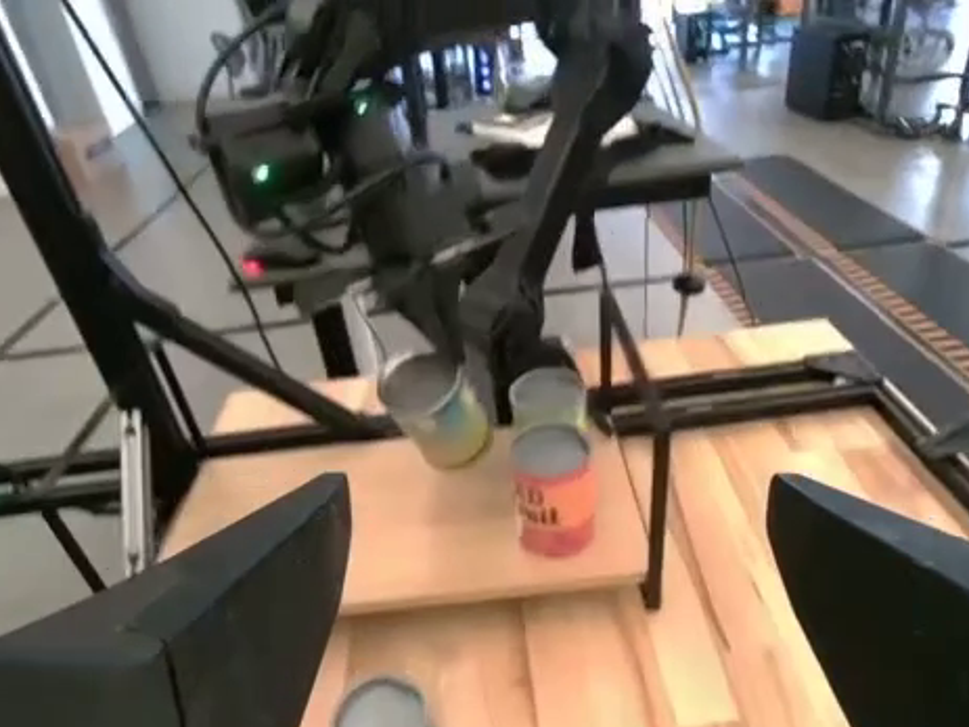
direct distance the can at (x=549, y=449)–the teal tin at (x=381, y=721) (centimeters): 21.7
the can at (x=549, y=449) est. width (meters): 0.058
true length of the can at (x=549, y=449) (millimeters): 99
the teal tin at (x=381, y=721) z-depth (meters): 0.447
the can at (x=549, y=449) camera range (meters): 0.509
